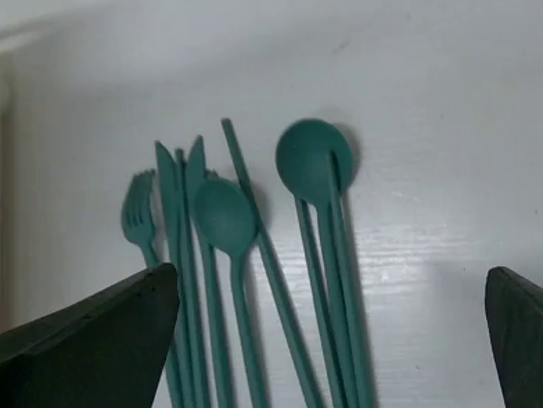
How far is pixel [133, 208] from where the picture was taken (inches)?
about 13.8 inches
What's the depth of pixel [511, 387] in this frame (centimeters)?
about 11.7 centimeters
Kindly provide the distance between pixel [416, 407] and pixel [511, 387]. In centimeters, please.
about 15.5 centimeters
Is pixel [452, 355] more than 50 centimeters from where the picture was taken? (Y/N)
N
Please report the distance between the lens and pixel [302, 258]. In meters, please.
about 0.299 meters
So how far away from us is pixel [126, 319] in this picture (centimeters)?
about 12.2 centimeters
